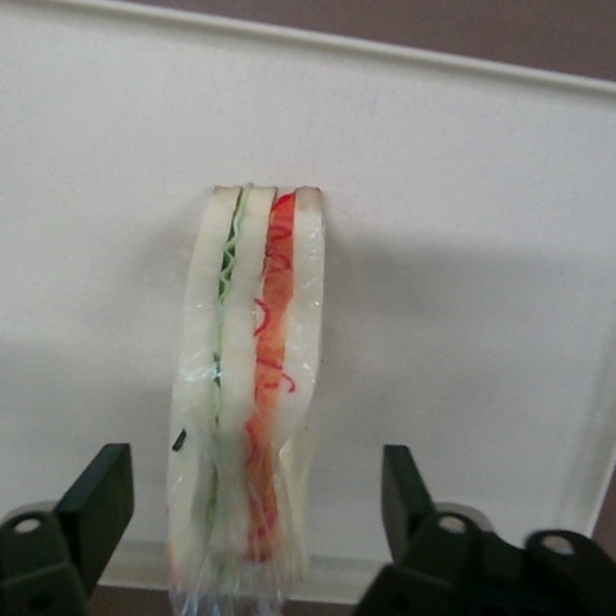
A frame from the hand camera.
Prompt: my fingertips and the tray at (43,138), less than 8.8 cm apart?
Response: No.

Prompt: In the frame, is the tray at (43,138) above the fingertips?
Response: Yes.

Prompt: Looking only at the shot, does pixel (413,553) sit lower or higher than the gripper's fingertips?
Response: Lower.

